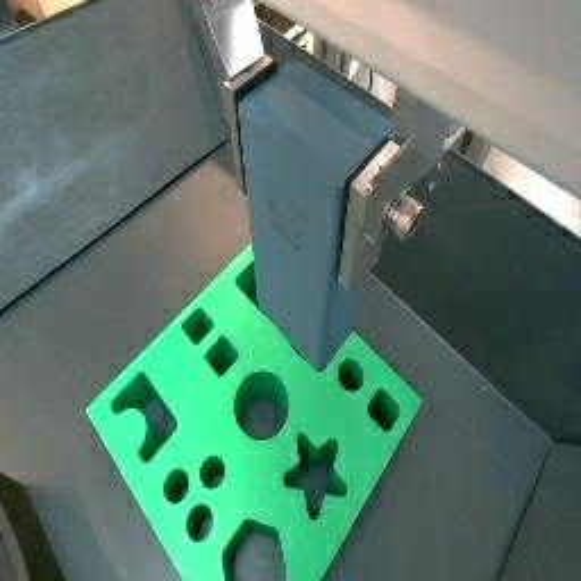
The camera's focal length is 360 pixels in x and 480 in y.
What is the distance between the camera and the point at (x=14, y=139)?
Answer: 444 mm.
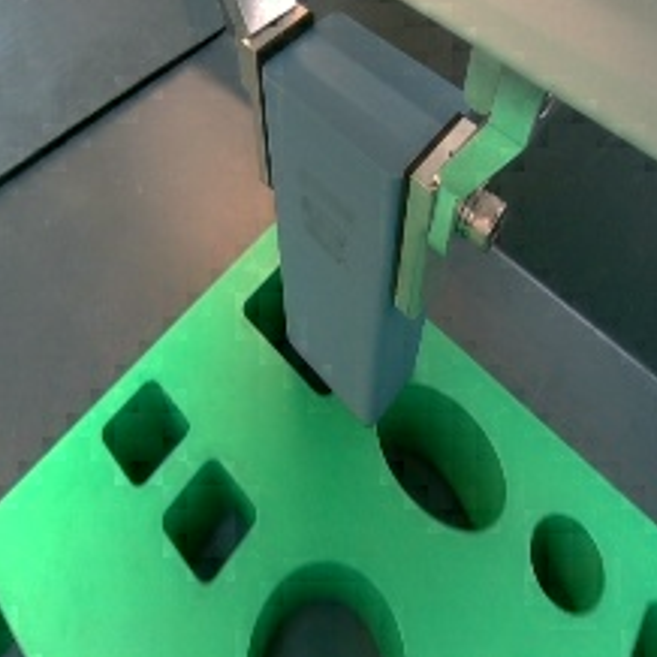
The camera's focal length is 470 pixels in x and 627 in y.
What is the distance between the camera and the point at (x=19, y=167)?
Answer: 316 mm.
